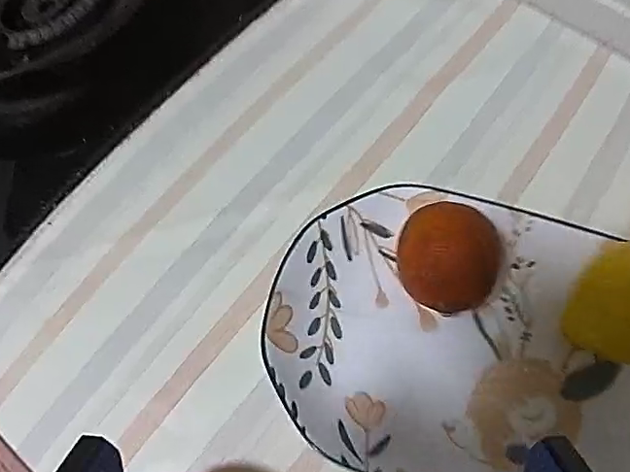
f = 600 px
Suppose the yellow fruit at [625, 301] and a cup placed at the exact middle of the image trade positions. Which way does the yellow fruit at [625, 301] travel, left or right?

left

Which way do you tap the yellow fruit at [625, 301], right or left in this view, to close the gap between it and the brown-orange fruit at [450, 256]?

left

